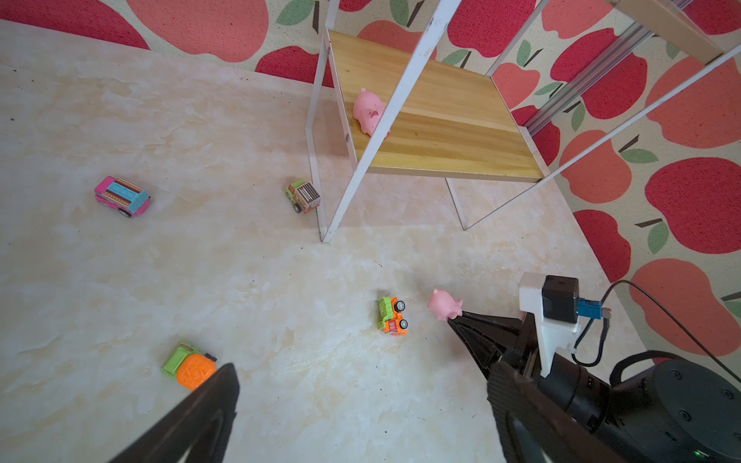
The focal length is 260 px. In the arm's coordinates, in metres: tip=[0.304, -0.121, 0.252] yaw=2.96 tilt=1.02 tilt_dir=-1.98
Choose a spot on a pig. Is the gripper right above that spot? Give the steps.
Pig: at (369, 108)
Spot straight below the gripper: (288, 381)
Gap right in the image ≈ 0.028 m
Gap up in the image ≈ 0.216 m
Image right, in the arm's axes = (cos(yaw), sin(yaw)) = (cos(2.96), sin(2.96)) = (-0.984, 0.181)
Image up, in the arm's axes = (-sin(yaw), cos(yaw)) = (-0.181, -0.984)
Move = gap right × image right + gap up × image up = 0.028 × (-0.984, 0.181) + 0.216 × (-0.181, -0.984) = (-0.067, -0.207) m
New position = tip + move = (0.304, -0.121) + (-0.067, -0.207) = (0.237, -0.328) m
Length of the move = √((-0.067)² + (-0.207)²) = 0.218 m
Lined up (within 0.02 m)? 0.218 ≥ 0.02, so no
